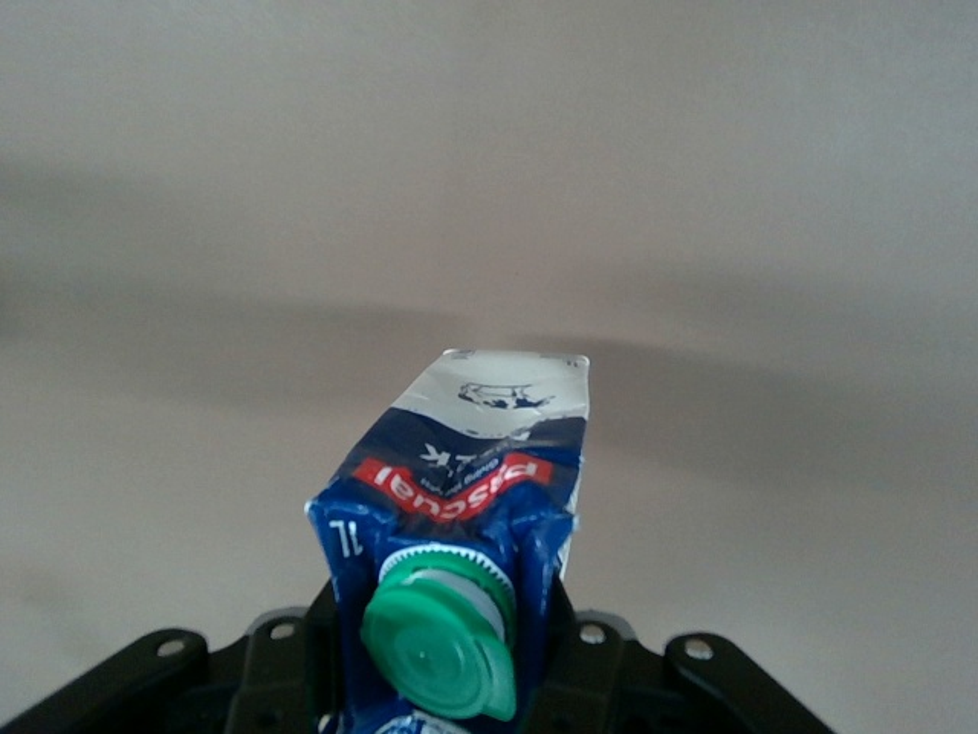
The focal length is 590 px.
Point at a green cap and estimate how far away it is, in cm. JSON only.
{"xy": [443, 649], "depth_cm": 12.1}
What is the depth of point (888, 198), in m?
0.388
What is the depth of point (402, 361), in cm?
45.2
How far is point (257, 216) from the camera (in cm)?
41.4
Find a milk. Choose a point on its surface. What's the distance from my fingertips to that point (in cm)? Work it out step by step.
Where the fingertips would meet: at (453, 584), depth: about 16.4 cm
Milk: at (466, 476), depth: about 15.1 cm
Ahead = object depth - fingertip depth = 15.1 - 16.4 = -1.3 cm
Right of the fingertips: about 0.4 cm
Down from the fingertips: about -3.3 cm
Distance = sqrt(ahead^2 + right^2 + down^2) = sqrt((-1.3)^2 + 0.4^2 + (-3.3)^2) = 3.6 cm
